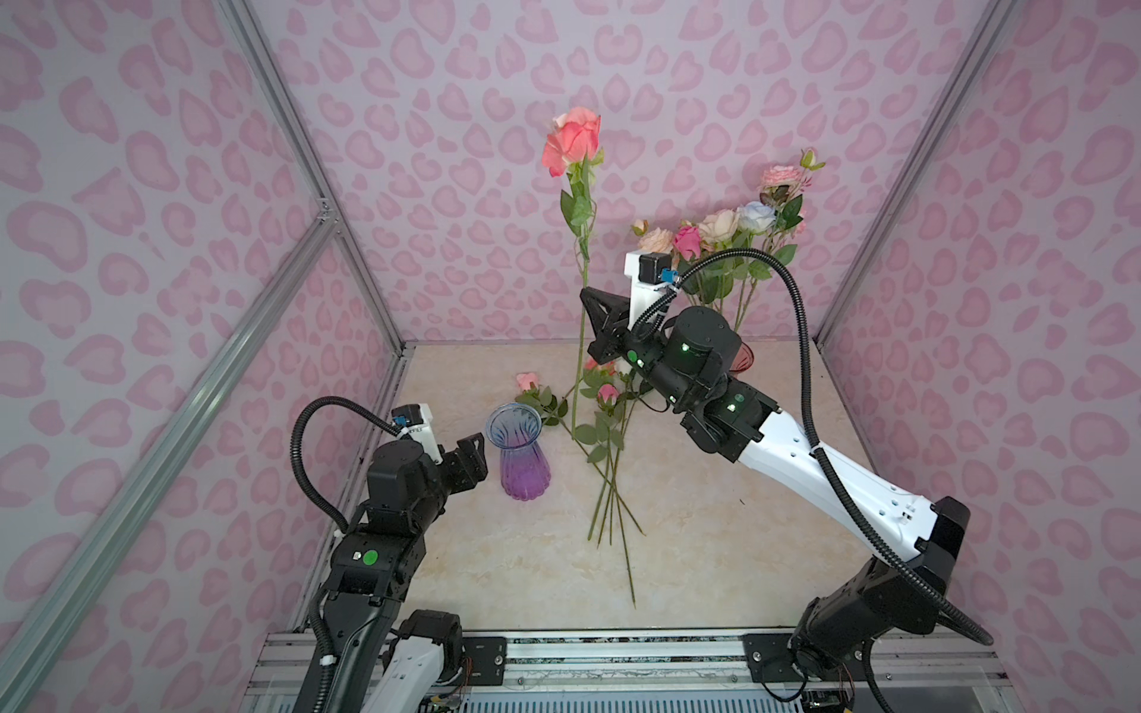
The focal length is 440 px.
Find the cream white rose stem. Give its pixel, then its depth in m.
(717, 227), 0.799 m
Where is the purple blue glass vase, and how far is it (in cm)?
(514, 428), 85.0 cm
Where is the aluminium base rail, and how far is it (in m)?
(692, 669), 0.741 m
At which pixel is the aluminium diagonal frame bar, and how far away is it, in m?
(260, 298), 0.758 m
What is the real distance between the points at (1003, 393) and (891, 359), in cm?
27.3
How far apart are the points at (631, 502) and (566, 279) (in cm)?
56.2
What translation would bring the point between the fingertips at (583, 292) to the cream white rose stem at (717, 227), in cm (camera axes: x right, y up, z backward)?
23.9, 15.3, -18.8
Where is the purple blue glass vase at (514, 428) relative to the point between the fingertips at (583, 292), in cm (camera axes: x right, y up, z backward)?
-13.4, -21.2, -23.8
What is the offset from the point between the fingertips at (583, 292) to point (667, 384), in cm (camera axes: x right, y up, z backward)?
9.9, -12.5, 8.8
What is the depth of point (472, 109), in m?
0.835
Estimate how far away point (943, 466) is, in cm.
86.2
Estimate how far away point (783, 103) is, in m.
0.829
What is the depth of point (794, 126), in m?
0.859
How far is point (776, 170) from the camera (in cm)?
80.1
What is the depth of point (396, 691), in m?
0.556
